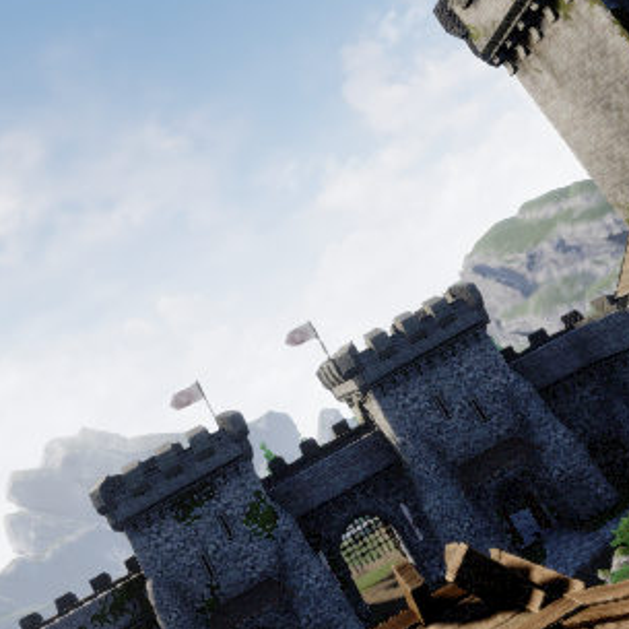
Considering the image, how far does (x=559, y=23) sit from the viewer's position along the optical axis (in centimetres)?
2578

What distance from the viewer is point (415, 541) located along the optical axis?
51.1m

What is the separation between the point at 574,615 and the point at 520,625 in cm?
35

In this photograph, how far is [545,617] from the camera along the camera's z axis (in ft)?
15.8

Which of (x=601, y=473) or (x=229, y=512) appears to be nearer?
(x=229, y=512)

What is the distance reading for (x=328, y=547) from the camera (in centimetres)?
5011

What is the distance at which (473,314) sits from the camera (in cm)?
5097

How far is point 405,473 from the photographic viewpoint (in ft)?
170

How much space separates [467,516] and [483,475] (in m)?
3.00

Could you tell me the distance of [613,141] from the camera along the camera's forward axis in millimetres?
26811

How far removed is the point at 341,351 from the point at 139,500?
699 inches

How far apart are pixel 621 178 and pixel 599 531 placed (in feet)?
86.5

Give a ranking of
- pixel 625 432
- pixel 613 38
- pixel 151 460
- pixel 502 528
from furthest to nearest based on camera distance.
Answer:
pixel 151 460 → pixel 625 432 → pixel 502 528 → pixel 613 38

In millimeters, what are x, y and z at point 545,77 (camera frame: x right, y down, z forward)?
(9030, -9725, 27976)

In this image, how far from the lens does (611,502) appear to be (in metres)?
48.8

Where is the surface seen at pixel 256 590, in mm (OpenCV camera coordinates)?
(-4334, 18270, 45382)

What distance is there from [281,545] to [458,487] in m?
12.8

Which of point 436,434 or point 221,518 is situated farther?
point 436,434

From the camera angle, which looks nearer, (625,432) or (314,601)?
(314,601)

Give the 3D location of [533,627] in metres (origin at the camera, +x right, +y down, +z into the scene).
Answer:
(1.35, 2.02, 4.76)

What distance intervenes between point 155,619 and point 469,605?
4721 cm

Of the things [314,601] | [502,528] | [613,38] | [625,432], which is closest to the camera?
[613,38]

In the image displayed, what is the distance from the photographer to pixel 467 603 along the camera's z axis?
19.0ft
